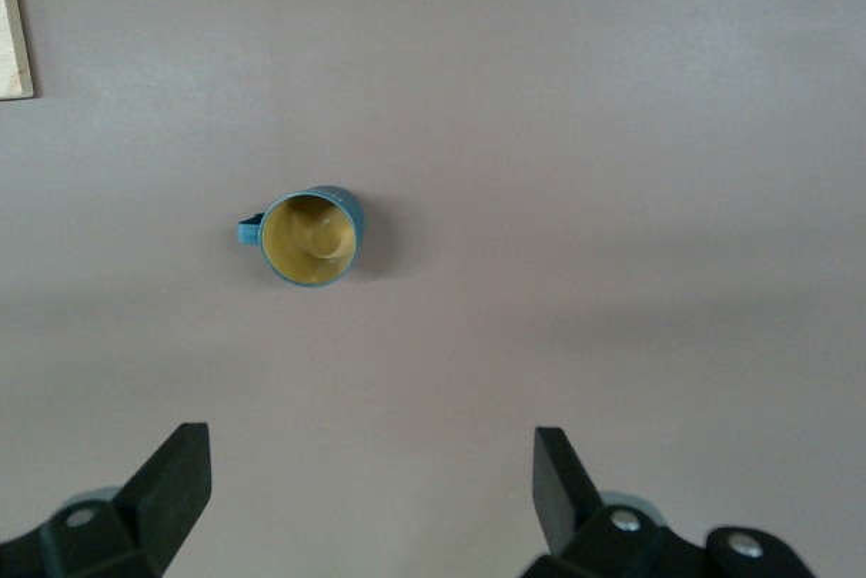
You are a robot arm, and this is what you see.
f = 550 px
does the tool need to go right to center on the cup at 310,231
(Y/N) N
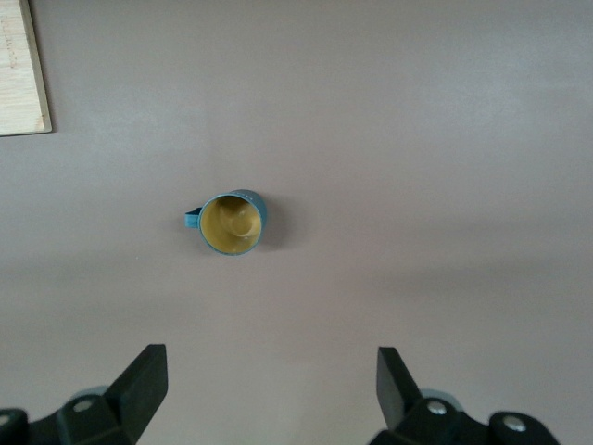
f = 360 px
does the tool need to go right to center on the cup at 232,218
(Y/N) N
